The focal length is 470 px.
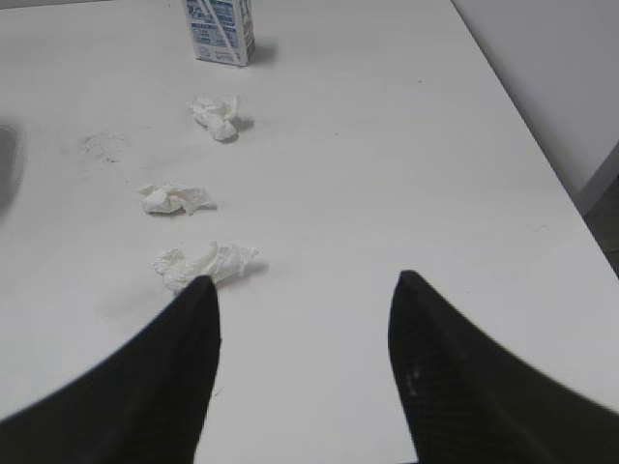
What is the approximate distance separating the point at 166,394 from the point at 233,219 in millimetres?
346

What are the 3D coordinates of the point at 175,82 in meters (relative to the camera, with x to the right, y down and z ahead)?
(-0.154, -0.149, 0.540)

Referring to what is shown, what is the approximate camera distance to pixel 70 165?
467 mm

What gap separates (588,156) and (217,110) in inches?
14.33

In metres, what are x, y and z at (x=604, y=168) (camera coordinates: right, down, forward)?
(0.263, -0.041, 0.431)

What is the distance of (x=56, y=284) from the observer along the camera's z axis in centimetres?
39.0

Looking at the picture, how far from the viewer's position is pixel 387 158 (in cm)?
45.9

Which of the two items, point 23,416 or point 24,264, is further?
point 24,264

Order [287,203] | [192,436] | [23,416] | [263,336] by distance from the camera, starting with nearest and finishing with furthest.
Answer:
1. [23,416]
2. [192,436]
3. [263,336]
4. [287,203]

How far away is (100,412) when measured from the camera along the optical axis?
0.218 feet

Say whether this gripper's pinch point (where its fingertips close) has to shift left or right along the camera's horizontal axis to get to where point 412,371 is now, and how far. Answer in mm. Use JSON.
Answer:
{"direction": "right", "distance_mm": 23}

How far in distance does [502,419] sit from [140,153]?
0.464m

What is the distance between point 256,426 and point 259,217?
174 millimetres

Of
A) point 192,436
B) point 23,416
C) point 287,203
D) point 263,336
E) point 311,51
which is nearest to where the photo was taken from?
point 23,416

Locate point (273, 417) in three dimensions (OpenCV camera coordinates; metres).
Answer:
(-0.026, 0.137, 0.322)

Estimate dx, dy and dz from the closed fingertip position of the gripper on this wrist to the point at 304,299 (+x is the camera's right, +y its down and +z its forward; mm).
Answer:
(-5, 41, 252)

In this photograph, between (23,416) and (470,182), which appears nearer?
(23,416)

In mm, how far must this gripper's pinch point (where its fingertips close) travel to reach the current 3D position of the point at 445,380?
46

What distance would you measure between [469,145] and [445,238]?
11.5 cm

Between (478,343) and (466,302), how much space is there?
0.298m

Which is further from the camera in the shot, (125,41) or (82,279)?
(125,41)

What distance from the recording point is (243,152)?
471 millimetres

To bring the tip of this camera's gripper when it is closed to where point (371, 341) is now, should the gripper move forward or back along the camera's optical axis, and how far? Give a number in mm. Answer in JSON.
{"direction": "forward", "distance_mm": 229}

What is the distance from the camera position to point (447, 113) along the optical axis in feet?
1.617

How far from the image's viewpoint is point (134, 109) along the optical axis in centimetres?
51.4

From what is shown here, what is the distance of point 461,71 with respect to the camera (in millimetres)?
533

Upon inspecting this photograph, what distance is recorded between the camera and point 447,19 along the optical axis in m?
0.593
